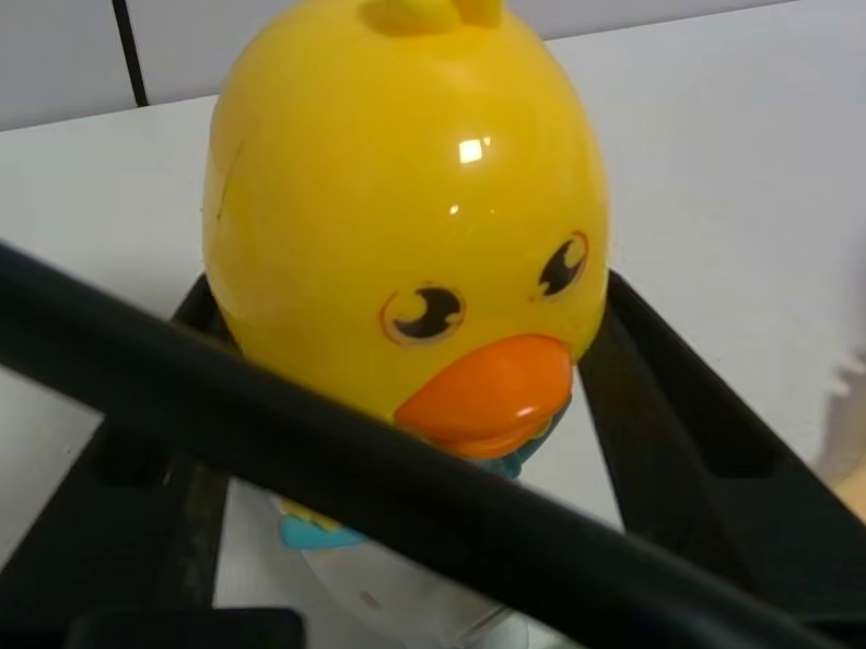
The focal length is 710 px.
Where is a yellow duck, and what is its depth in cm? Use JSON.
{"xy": [394, 156], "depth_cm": 7.4}
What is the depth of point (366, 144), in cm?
7.4
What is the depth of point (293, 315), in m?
0.082
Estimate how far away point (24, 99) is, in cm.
23.6
